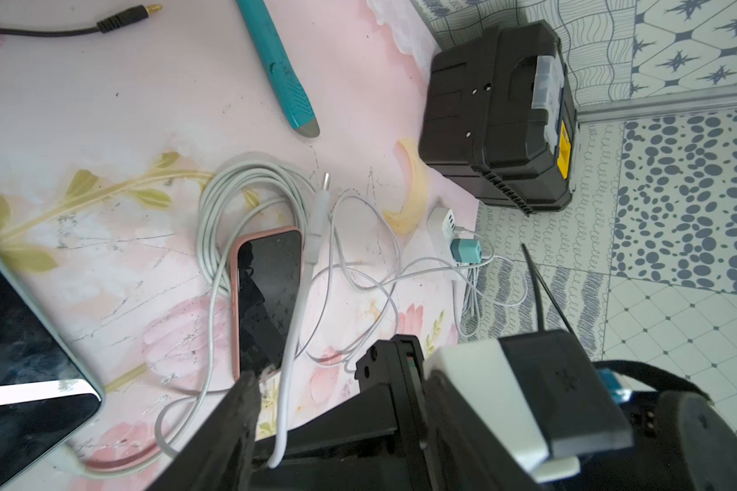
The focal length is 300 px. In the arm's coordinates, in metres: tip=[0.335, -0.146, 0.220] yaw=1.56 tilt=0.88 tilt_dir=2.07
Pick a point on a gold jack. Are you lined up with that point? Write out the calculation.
Gold jack: pixel (125, 17)
Spot straight below the gripper: (152, 271)
Offset right in the picture: about -0.010 m
Offset up in the picture: about 0.175 m
Picture right, in the arm's axes = (cos(yaw), sin(yaw)) = (cos(1.56), sin(1.56)) = (0.011, 1.000)
Picture up, in the arm's axes = (-sin(yaw), cos(yaw)) = (-1.000, 0.011)
Move = offset right * picture right + offset up * picture up = -0.010 * (0.011, 1.000) + 0.175 * (-1.000, 0.011) = (-0.175, -0.008) m
New position = tip + move = (0.335, -0.146) + (-0.175, -0.008) = (0.160, -0.154) m
Length of the move = sqrt((-0.175)^2 + (-0.008)^2) = 0.175 m
Lined up (within 0.02 m)? 0.175 >= 0.02, so no
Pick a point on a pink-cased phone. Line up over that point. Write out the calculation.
Pink-cased phone: pixel (268, 290)
Spot straight below the gripper: (152, 271)
Offset right in the picture: about 0.088 m
Offset up in the picture: about -0.029 m
Picture right, in the arm's axes = (cos(yaw), sin(yaw)) = (cos(1.56), sin(1.56)) = (0.011, 1.000)
Picture up, in the arm's axes = (-sin(yaw), cos(yaw)) = (-1.000, 0.011)
Move = offset right * picture right + offset up * picture up = 0.088 * (0.011, 1.000) + (-0.029) * (-1.000, 0.011) = (0.030, 0.088) m
New position = tip + move = (0.335, -0.146) + (0.030, 0.088) = (0.365, -0.058) m
Length of the move = sqrt(0.030^2 + 0.088^2) = 0.093 m
Already lined up (within 0.02 m)? 0.093 >= 0.02, so no
